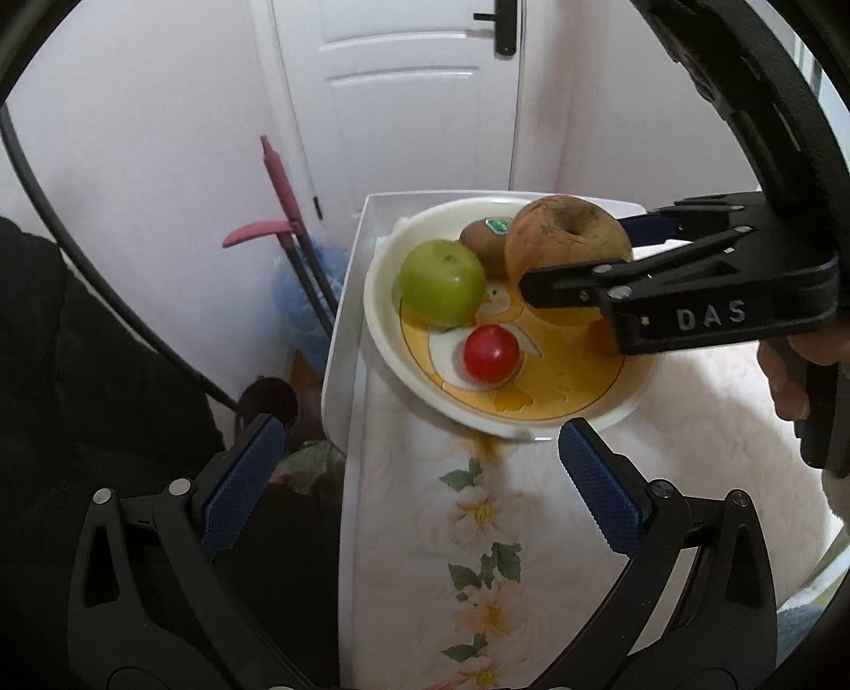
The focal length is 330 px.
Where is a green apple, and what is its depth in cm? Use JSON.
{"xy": [444, 283], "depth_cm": 17.7}
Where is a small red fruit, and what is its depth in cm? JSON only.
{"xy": [491, 348], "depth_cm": 17.2}
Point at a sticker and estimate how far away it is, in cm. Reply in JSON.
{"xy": [494, 224], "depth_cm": 21.5}
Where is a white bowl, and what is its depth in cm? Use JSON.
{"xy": [444, 221], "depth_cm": 24.6}
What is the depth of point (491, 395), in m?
0.180
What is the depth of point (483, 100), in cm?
86.6
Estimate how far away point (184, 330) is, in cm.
55.1
